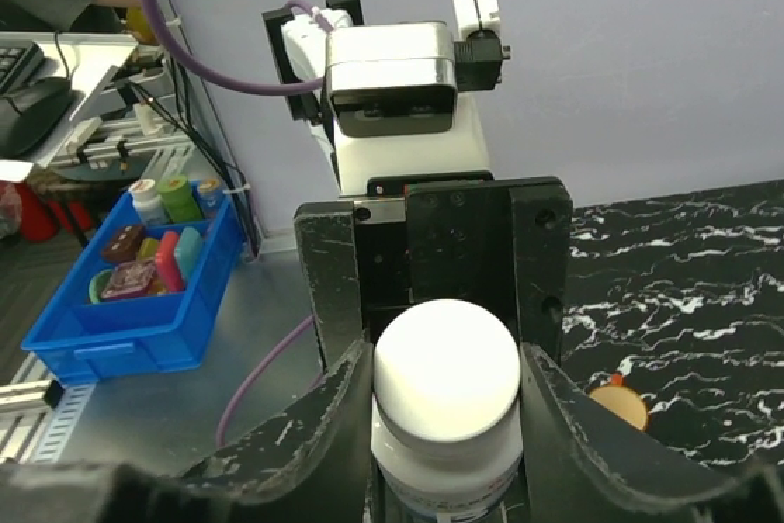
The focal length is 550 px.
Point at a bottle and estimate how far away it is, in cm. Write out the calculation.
Position in the image: (145, 198)
Edges: (139, 180), (156, 225)
Size in the image = sqrt((156 - 139)^2 + (225 - 180)^2) = 48 px
True size ≈ 6.7 cm
Distance = focal length * true size / size in the image = 550 * 6.7 / 48 = 76.8 cm
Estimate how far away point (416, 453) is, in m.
0.135
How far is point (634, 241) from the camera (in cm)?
76.5
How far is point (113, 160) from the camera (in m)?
0.998
